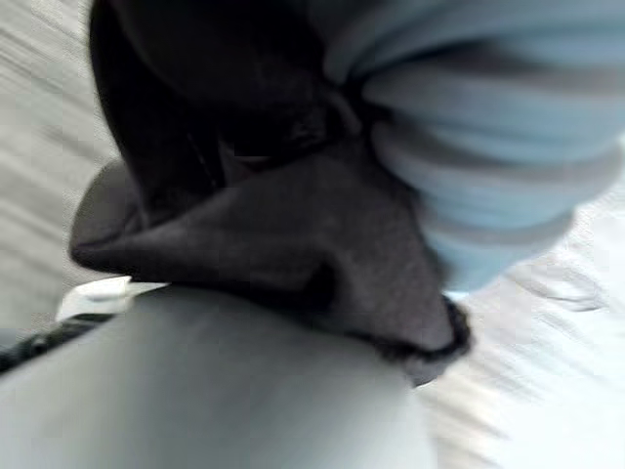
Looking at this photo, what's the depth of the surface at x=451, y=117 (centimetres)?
6.2 centimetres.
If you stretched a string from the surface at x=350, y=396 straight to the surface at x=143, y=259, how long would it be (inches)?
2.5 inches.
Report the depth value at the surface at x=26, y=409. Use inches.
2.4 inches.
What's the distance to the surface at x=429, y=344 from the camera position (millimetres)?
87 millimetres.
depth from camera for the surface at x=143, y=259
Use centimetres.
7.7 centimetres.
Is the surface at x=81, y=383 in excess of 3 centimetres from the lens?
Yes.
